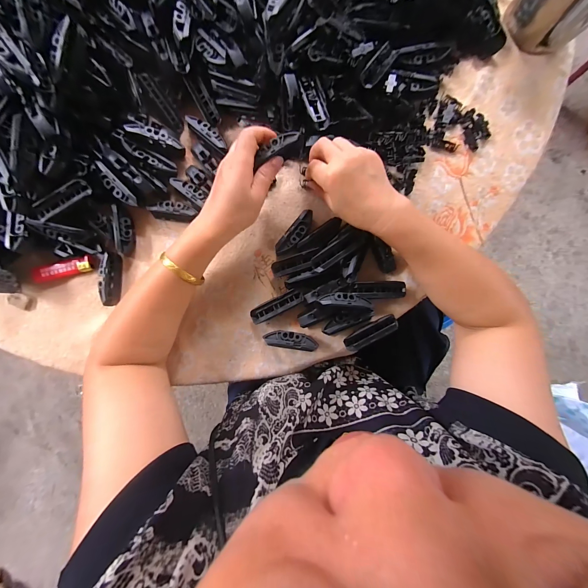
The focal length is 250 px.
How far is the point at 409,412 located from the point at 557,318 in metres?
1.203

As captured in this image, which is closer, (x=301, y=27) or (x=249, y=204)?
(x=249, y=204)

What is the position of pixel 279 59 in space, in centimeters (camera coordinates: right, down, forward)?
(-1.7, -27.6, 29.5)

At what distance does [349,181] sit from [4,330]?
49.9 cm

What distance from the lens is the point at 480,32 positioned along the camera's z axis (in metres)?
0.320

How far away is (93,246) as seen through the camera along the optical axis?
33.1cm

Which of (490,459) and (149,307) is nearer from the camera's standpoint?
(490,459)

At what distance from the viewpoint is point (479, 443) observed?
0.228 m

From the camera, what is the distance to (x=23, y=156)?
28.5 cm

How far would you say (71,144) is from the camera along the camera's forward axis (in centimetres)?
30.7

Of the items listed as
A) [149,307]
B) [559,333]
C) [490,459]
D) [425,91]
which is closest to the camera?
[490,459]

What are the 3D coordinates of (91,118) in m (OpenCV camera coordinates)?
(-0.252, -0.219, 0.313)

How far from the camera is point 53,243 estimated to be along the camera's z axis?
0.331m

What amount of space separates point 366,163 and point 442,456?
29.8 centimetres

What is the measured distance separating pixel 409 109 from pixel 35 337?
0.581 m

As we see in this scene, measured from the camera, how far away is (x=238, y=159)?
0.261m

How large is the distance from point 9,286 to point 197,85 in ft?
1.178

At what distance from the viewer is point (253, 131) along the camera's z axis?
267 mm

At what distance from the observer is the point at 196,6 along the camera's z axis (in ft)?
0.970

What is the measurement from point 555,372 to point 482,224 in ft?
4.233

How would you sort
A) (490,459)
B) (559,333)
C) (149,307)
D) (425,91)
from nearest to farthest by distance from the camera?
(490,459)
(149,307)
(425,91)
(559,333)

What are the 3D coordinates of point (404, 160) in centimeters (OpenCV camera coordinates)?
(14.4, -17.4, 32.8)
